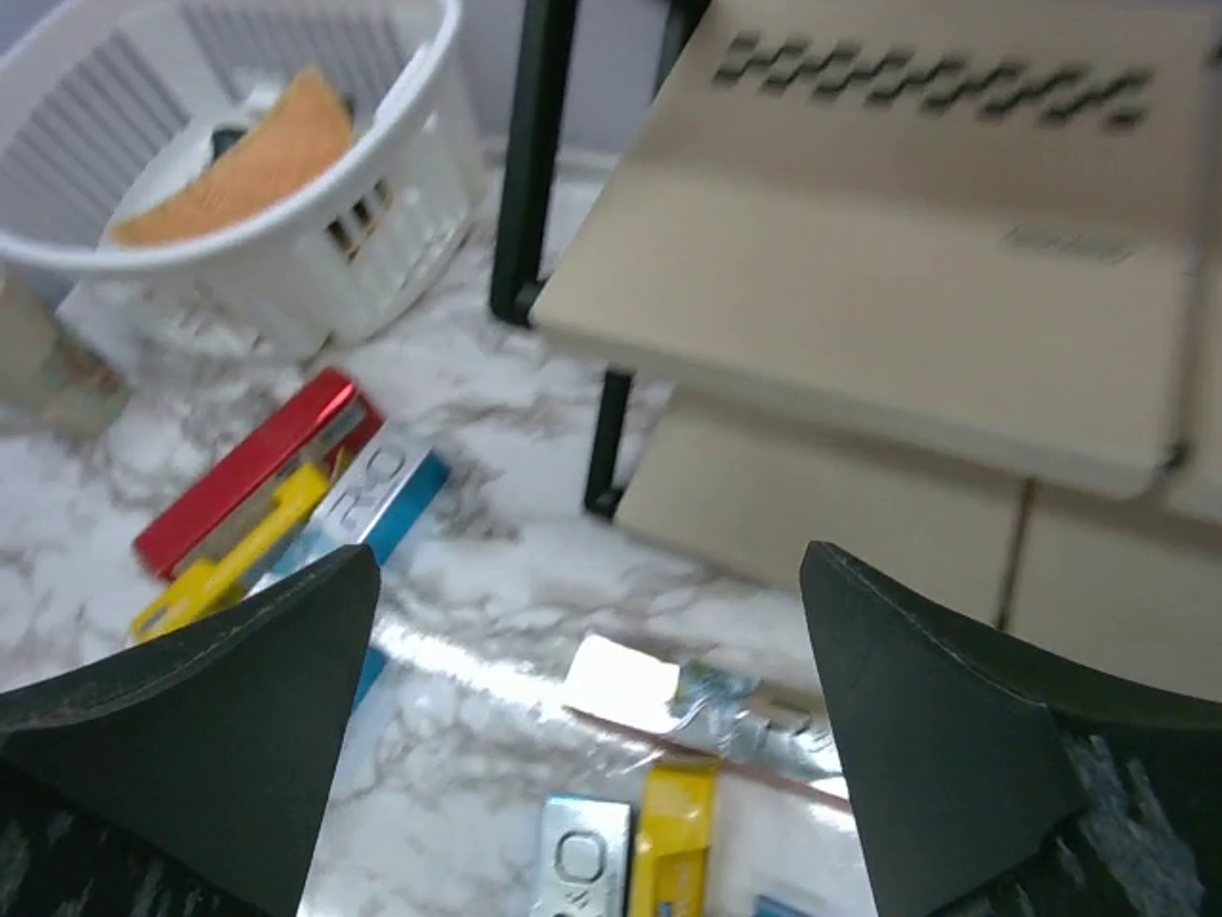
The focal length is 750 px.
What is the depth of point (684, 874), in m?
0.380
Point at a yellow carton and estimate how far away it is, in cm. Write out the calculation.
Position in the image: (676, 812)
Edges: (636, 833), (708, 842)
Span in pixels = √((708 − 636)² + (842 − 833)²) = 73 px
True span ≈ 3.7 cm
Depth = focal length × true span ÷ span in pixels = 750 × 3.7 ÷ 73 = 38.0 cm
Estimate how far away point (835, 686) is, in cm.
12.9
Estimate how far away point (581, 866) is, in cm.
38.1
